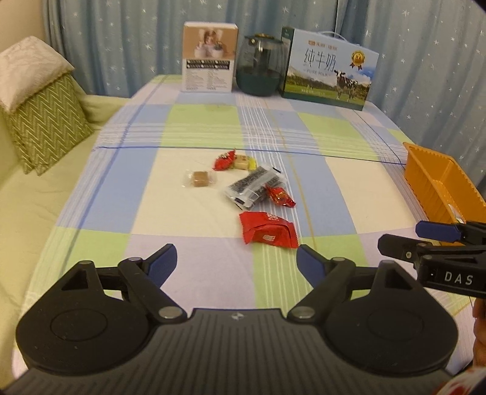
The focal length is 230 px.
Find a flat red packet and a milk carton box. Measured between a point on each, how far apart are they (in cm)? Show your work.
Flat red packet: pixel (267, 231), depth ≈ 24.4 cm
Milk carton box: pixel (329, 67), depth ≈ 51.7 cm
Difference in the image plane ≈ 44.1 cm
Depth difference = 51.7 - 24.4 = 27.3 cm
Total distance = √(difference in the image plane² + depth difference²) = √(44.1² + 27.3²) = 51.9 cm
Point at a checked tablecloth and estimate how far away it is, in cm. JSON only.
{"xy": [188, 128], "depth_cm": 41.8}
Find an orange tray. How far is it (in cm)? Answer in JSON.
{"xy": [425, 173], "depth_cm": 29.8}
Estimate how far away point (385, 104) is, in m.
0.731
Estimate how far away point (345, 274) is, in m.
0.081
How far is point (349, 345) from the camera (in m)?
0.043
